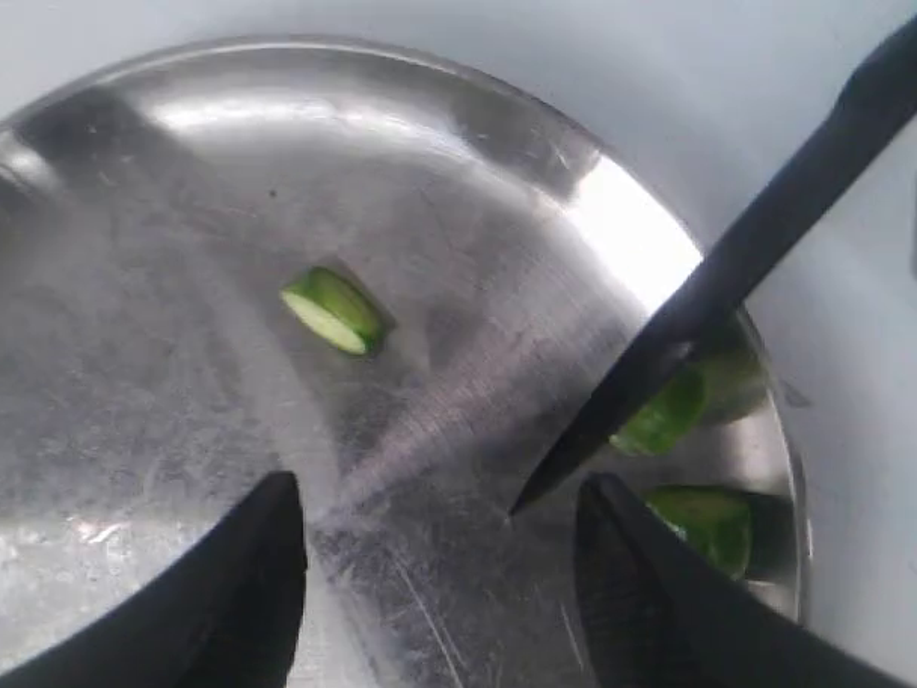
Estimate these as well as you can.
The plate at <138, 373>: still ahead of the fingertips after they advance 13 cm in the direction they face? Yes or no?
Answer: no
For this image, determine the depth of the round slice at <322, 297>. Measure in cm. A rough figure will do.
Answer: 18 cm
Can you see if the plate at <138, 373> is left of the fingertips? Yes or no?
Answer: yes
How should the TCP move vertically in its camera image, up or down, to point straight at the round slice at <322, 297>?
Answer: up
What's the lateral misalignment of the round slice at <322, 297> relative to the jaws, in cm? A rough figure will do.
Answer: left 3 cm
